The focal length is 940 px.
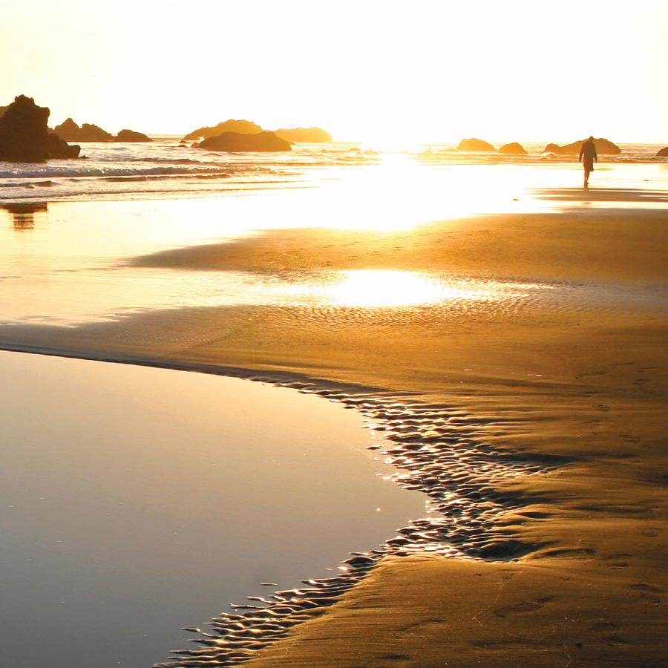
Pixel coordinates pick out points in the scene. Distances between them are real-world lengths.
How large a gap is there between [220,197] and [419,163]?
1640 inches

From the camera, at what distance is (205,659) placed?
352 centimetres

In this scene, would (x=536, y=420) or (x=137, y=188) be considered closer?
(x=536, y=420)

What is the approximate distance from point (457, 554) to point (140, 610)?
59.5 inches

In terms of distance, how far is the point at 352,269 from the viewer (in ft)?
46.7

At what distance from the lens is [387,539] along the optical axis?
470cm

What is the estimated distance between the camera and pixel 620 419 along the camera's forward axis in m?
6.54

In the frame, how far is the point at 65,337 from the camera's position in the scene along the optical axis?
372 inches

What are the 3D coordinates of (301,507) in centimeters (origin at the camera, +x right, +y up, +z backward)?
(-18, -94, -511)

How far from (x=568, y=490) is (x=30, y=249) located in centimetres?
1310

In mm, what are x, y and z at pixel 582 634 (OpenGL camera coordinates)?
(950, -1151, -3602)

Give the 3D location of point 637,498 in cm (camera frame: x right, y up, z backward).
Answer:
(162, -88, -504)

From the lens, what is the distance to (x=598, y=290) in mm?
12273

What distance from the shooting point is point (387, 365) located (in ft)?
27.3

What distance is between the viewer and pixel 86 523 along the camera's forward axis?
4.80 m

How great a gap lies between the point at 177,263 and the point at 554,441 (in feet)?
31.8

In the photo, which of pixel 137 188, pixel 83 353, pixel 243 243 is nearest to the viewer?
pixel 83 353

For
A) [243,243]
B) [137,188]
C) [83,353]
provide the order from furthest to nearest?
[137,188], [243,243], [83,353]

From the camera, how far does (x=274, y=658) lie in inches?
138

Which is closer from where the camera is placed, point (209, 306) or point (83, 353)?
point (83, 353)

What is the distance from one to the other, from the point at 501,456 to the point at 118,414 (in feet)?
9.24

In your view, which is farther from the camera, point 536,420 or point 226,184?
point 226,184

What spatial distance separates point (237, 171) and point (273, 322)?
1731 inches
